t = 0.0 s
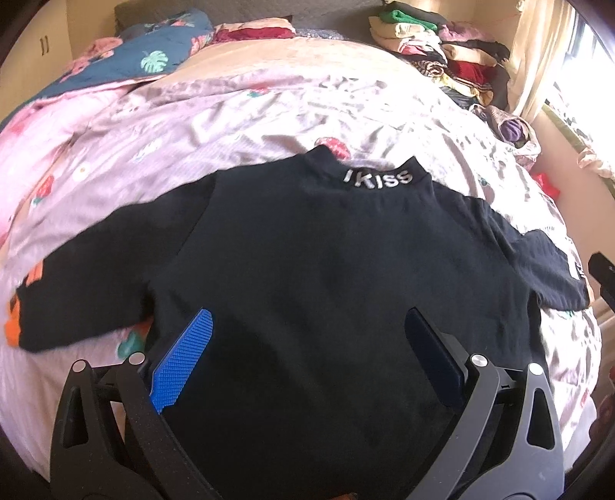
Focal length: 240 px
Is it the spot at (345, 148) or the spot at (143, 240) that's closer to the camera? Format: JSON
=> {"value": "spot at (143, 240)"}
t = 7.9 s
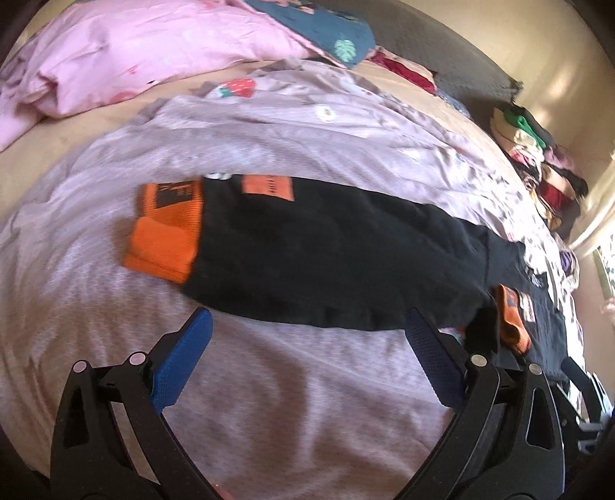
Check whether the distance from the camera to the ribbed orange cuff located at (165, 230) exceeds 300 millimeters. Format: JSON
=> {"value": false}
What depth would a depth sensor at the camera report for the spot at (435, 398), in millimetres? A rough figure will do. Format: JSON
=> {"value_mm": 129}
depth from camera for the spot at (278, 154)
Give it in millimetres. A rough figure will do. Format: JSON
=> {"value_mm": 221}
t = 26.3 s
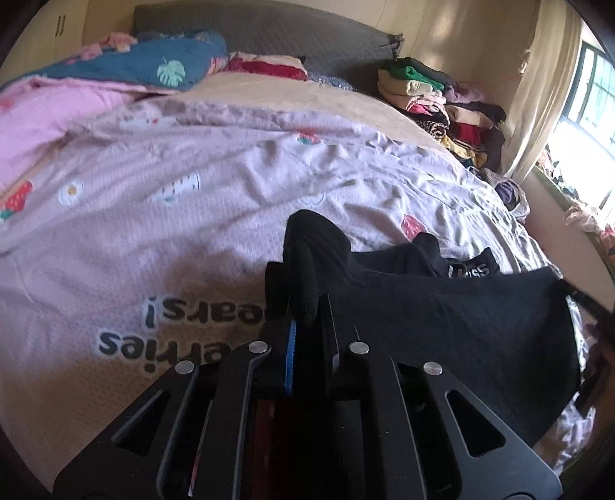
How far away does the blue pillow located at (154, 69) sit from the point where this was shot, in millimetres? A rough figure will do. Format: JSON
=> {"value_mm": 438}
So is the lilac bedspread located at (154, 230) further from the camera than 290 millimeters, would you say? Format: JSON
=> {"value": false}
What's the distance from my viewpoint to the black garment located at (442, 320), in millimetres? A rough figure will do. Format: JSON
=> {"value_mm": 164}
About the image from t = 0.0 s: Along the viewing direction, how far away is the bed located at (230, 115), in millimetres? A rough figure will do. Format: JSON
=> {"value_mm": 345}
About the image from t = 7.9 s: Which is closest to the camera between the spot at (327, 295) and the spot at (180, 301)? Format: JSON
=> {"value": "spot at (180, 301)"}
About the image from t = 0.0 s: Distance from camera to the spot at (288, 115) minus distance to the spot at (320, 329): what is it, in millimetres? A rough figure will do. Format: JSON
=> {"value_mm": 188}
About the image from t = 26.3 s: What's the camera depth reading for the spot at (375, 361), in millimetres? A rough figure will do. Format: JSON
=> {"value_mm": 69}
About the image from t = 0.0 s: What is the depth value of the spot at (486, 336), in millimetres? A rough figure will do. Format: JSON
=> {"value_mm": 170}
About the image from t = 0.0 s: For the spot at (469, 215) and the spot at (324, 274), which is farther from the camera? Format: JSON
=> {"value": "spot at (469, 215)"}
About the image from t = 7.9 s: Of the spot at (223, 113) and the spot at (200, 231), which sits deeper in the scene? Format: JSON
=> {"value": "spot at (223, 113)"}
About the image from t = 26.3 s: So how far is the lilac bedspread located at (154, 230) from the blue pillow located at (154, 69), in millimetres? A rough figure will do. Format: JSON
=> {"value_mm": 653}
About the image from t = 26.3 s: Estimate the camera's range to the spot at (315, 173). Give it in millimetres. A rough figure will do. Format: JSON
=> {"value_mm": 306}
